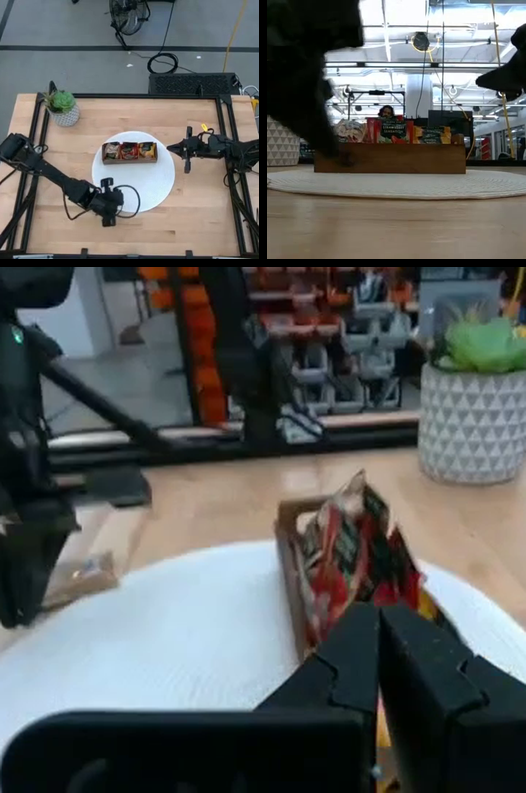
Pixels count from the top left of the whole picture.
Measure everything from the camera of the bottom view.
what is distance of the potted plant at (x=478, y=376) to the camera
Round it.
47 centimeters
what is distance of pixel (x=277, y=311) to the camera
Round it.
207 centimeters
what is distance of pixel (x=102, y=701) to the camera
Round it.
30 centimeters
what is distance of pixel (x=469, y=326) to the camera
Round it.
49 centimeters
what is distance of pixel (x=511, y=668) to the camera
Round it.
28 centimeters
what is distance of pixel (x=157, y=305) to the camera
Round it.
249 centimeters
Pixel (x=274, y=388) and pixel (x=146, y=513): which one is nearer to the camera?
Pixel (x=146, y=513)
